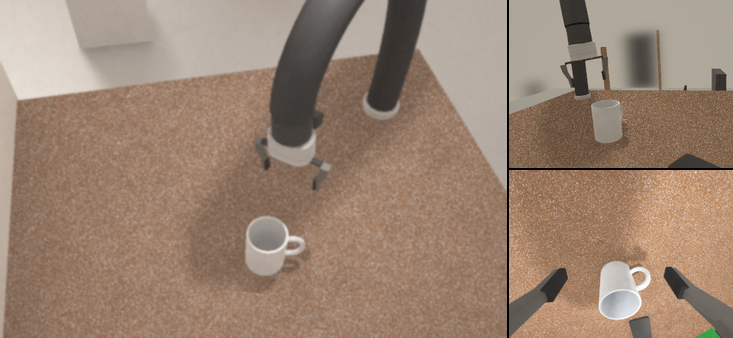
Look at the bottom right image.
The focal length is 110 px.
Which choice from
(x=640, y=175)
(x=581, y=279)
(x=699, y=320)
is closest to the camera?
(x=640, y=175)

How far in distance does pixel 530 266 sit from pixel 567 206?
16.1cm

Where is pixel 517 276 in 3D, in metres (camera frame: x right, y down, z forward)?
(-0.238, 0.051, 0.245)

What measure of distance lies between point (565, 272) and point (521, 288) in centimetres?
25.7

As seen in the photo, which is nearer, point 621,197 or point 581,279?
point 621,197

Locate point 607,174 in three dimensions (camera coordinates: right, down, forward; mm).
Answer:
(-24, -139, 186)

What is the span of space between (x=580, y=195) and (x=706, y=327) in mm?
668

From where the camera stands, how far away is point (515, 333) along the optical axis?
323 mm

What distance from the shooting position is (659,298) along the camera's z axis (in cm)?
34.2

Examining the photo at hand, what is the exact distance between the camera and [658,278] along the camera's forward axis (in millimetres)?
306

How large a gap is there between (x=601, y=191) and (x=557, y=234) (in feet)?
0.40

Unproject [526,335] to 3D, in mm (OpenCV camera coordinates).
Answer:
(-295, 254, 334)

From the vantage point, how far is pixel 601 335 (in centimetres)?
38.6

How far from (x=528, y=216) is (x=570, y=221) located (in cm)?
7.2

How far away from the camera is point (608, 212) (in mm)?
213

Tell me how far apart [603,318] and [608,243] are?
0.26 meters

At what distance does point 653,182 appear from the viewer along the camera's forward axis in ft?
0.66

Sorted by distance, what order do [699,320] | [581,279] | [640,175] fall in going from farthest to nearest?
[699,320]
[581,279]
[640,175]

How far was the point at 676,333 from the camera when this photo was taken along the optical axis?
1.480 ft

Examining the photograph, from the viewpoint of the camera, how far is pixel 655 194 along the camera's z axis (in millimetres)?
210

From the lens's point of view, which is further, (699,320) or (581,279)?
(699,320)

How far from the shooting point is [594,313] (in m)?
0.33
